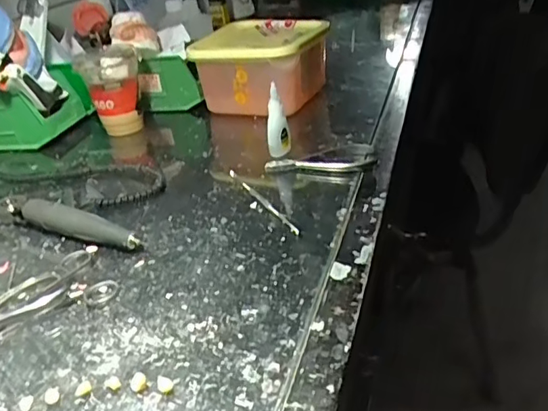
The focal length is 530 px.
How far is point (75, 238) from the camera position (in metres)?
0.520

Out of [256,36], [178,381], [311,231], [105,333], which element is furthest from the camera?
[256,36]

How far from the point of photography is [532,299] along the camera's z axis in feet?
4.700

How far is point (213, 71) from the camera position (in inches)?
29.84

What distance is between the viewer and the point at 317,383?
1.110 ft

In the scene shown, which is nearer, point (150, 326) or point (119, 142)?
point (150, 326)

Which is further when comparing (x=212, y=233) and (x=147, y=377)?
(x=212, y=233)

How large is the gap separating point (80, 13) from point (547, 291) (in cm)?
133.2

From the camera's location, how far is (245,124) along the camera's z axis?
77.3 cm

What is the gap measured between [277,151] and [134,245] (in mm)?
225

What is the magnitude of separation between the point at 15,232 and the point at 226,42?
0.529 metres

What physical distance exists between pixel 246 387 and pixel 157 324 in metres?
0.098

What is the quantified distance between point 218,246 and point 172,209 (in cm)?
9.9

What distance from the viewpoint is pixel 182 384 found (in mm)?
348

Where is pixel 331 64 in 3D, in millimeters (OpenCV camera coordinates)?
(102, -248, 931)

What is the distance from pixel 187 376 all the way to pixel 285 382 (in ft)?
0.218

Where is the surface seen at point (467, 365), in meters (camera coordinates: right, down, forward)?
(0.514, 0.424, 1.403)

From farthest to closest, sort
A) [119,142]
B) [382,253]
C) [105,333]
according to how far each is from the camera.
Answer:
1. [119,142]
2. [382,253]
3. [105,333]

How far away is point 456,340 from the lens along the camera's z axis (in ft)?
4.496

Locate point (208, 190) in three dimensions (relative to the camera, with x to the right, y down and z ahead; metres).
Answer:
(-0.073, -0.017, 0.589)

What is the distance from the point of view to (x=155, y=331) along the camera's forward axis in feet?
1.301

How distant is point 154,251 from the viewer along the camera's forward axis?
0.493 meters
